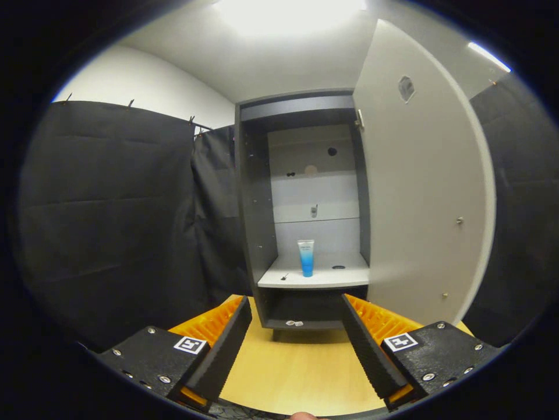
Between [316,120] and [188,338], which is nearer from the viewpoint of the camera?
[188,338]

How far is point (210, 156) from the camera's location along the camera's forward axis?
3.951ft

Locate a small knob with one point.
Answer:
(459, 220)

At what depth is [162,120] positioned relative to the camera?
3.162ft

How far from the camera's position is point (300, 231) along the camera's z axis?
0.742 meters

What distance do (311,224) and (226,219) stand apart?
564 mm

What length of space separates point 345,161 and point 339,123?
182mm

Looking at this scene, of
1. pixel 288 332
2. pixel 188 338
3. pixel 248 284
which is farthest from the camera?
pixel 248 284

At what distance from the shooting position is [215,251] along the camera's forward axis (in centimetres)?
109.0

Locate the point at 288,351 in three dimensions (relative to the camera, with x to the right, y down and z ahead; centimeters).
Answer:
(1.5, 55.4, 48.2)

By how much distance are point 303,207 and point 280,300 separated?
1.416 feet

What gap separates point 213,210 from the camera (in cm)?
111.0

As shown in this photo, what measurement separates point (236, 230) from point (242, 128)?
0.698 meters

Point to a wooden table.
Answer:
(299, 367)

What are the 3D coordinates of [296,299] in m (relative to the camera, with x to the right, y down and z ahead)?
(0.058, 0.404, 0.675)

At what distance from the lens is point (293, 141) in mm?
751

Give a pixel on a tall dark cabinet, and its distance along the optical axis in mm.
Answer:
[255,205], 586 mm

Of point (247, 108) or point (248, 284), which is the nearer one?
point (247, 108)

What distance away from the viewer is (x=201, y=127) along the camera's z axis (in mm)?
1303

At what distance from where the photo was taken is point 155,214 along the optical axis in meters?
0.908
